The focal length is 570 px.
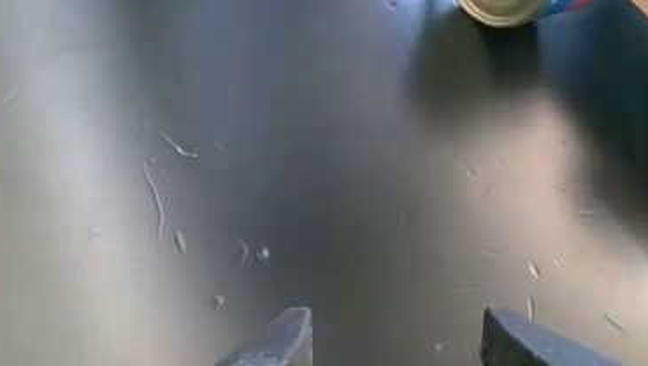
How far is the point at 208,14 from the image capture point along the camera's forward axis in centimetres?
26.6

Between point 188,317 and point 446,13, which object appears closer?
point 188,317

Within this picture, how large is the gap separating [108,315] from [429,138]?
0.455 feet

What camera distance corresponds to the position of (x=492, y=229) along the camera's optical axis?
0.21m

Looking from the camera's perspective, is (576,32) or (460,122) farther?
(576,32)

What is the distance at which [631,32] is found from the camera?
31.0 cm

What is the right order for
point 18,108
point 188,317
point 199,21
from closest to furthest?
point 188,317 → point 18,108 → point 199,21

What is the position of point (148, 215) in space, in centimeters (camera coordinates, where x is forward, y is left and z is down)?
(19.3, 5.8, 1.1)

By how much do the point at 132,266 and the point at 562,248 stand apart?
15.2 centimetres

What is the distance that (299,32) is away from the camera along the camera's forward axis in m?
0.27

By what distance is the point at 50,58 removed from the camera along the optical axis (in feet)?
0.77

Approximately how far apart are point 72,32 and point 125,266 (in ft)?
0.39

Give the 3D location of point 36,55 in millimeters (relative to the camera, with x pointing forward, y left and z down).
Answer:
(235, 114, -50)

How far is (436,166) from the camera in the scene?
0.742ft

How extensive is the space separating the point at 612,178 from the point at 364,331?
134 mm

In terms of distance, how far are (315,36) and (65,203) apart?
0.437 feet

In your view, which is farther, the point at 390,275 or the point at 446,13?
the point at 446,13

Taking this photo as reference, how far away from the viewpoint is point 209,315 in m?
0.17

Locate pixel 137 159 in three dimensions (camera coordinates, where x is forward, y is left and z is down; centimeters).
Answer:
(20.8, 6.6, -0.8)

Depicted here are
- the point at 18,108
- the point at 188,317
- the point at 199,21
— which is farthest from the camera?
the point at 199,21

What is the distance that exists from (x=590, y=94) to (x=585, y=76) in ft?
0.04

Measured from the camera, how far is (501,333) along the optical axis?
8.9 centimetres

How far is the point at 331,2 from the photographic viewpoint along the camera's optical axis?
28.6cm
